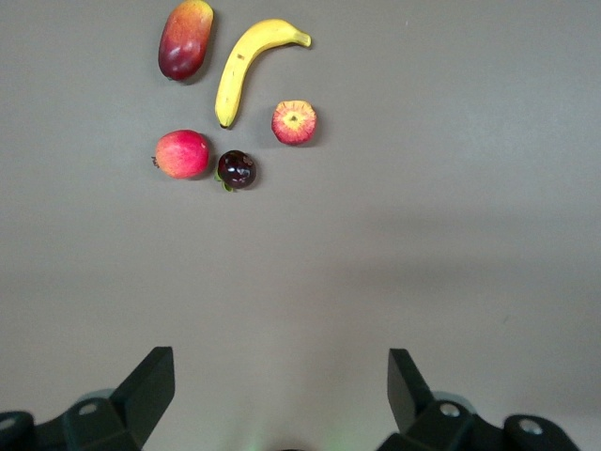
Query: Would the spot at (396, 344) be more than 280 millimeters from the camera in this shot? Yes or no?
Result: yes
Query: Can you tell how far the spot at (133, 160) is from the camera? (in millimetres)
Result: 609 millimeters
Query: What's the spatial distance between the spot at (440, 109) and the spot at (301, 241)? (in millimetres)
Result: 314 millimeters
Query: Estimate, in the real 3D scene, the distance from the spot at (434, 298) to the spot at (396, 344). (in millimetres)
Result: 107 millimeters
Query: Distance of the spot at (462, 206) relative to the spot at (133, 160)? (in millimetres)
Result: 559 millimeters
